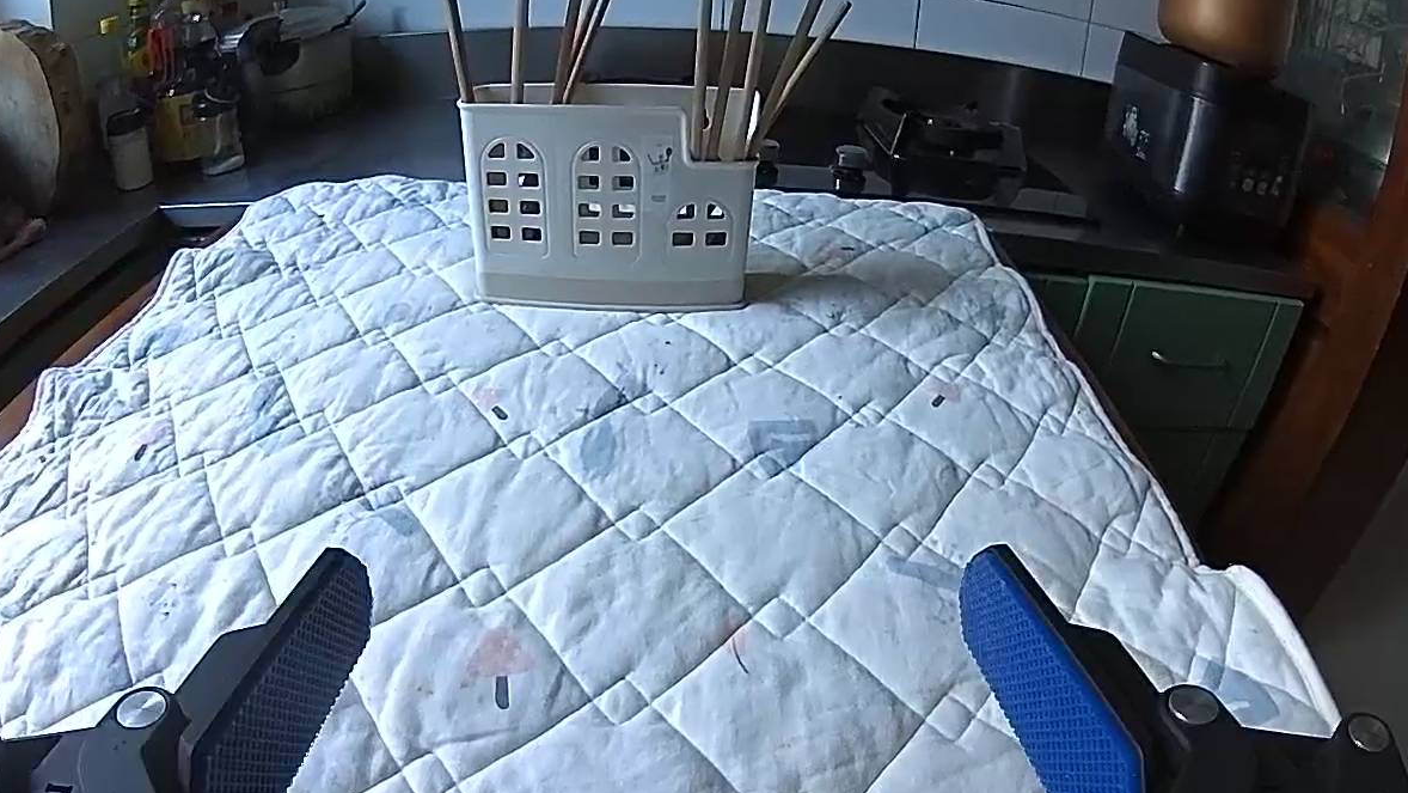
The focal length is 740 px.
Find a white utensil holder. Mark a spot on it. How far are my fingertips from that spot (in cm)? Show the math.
Where the fingertips would meet: pixel (665, 552), depth ≈ 12.9 cm
White utensil holder: pixel (592, 206), depth ≈ 48.5 cm
Ahead = object depth − fingertip depth = 48.5 − 12.9 = 35.6 cm
Right of the fingertips ≈ -4.6 cm
Down from the fingertips ≈ -13.2 cm
Distance = √(ahead² + right² + down²) = √(35.6² + (-4.6)² + (-13.2)²) = 38.2 cm
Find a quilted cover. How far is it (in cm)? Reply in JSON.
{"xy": [665, 784], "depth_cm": 22.6}
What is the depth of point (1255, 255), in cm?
75.6
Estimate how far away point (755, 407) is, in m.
0.422
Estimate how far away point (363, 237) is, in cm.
63.0
